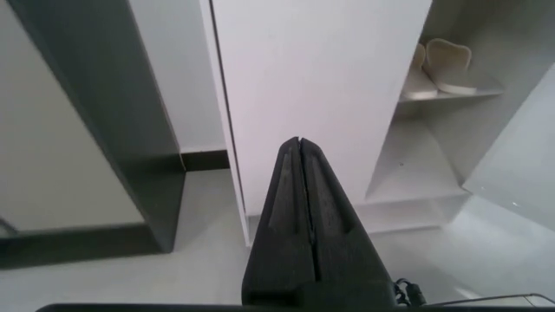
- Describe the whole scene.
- A dark gripper points forward over a pale floor toward a white cabinet panel. To the right are open white shelves with light-coloured footwear on one of them, and to the left is a pale panel with a grey frame.
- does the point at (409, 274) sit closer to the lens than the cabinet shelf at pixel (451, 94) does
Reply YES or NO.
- NO
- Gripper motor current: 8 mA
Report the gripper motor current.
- 8 mA
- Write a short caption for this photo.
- Gripper facing a white cabinet
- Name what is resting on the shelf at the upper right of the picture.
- It looks like a pair of pale shoes or slippers.
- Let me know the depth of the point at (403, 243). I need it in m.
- ~0.680 meters
